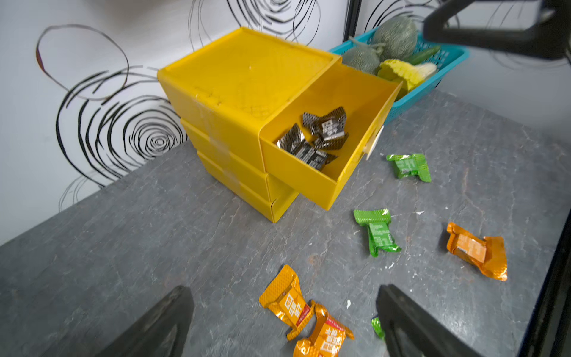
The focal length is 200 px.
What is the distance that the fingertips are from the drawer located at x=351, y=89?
30.4 cm away.
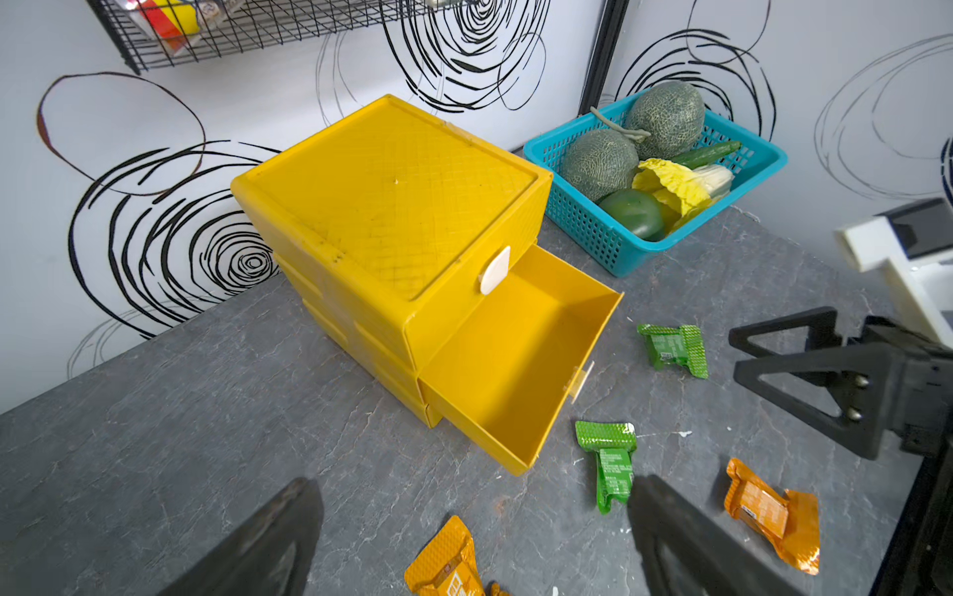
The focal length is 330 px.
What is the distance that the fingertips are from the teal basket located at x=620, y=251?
43.4 cm away.
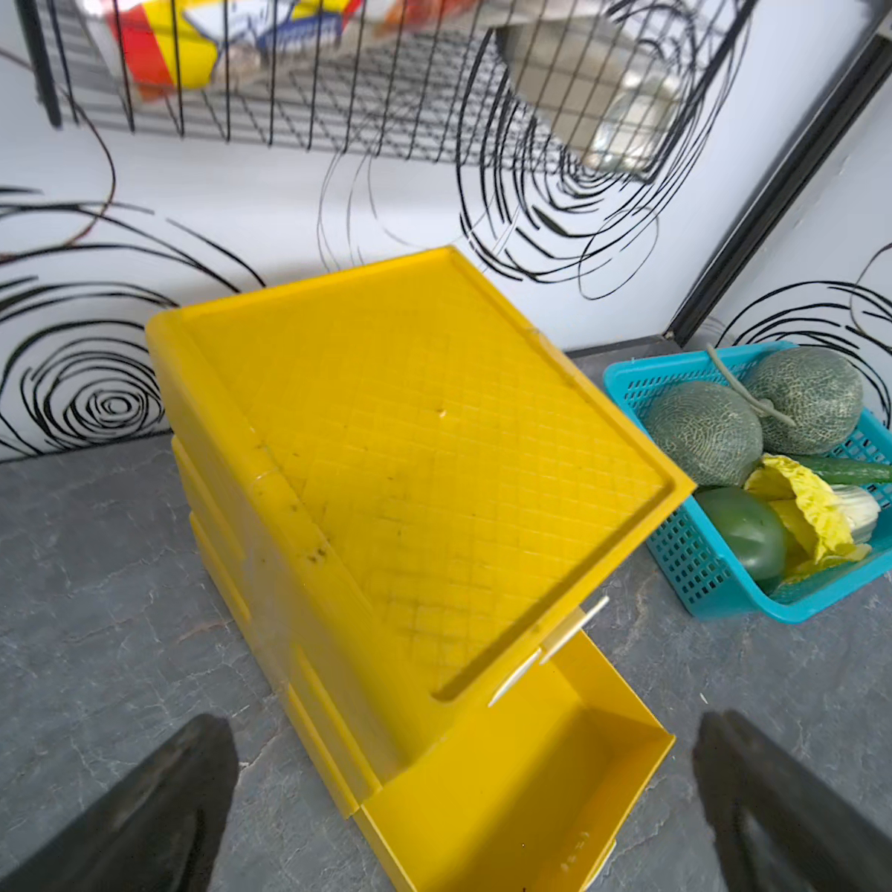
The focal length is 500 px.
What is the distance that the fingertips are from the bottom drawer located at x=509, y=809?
31.2 cm away.
